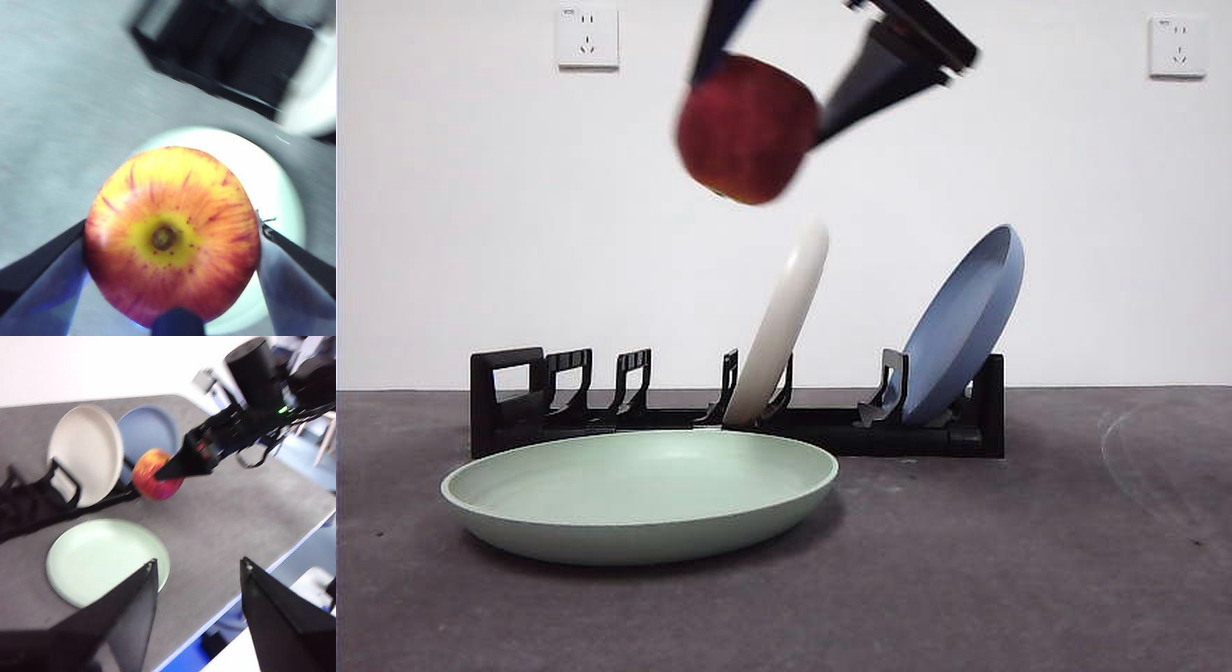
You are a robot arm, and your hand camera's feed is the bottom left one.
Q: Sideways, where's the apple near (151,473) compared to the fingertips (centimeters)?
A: left: 8.0
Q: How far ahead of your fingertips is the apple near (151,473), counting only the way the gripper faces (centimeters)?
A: 39.8
